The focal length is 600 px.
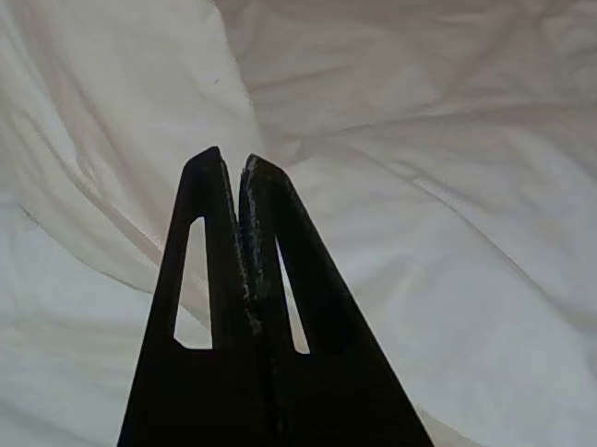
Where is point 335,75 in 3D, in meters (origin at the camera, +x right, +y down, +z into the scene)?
(0.029, -0.126, 0.510)

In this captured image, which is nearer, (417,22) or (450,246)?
(450,246)

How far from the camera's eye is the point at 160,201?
0.966 feet

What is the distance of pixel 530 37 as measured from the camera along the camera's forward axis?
0.589m

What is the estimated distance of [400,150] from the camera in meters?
0.361

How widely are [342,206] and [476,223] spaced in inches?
3.00

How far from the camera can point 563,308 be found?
0.331 m

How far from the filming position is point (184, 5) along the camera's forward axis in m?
0.314

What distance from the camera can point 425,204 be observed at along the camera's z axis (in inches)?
12.52

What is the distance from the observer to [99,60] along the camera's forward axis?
0.299 m

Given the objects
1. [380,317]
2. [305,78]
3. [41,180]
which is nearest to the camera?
[380,317]

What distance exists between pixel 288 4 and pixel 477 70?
7.50 inches

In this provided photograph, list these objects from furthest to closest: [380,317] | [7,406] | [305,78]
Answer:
[305,78]
[7,406]
[380,317]

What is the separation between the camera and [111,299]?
40.2 centimetres

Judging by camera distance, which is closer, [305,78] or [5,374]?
[5,374]

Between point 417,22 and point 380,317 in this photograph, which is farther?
point 417,22

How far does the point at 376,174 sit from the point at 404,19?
30.6 cm

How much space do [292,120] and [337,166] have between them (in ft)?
0.550

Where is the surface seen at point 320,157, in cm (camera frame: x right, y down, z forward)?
(1.1, -3.6, 32.6)

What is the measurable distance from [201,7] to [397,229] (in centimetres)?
15.7

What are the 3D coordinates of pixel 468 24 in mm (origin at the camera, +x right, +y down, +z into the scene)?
(157, -189, 588)

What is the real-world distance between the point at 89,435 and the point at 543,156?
37.6 cm

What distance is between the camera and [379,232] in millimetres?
309
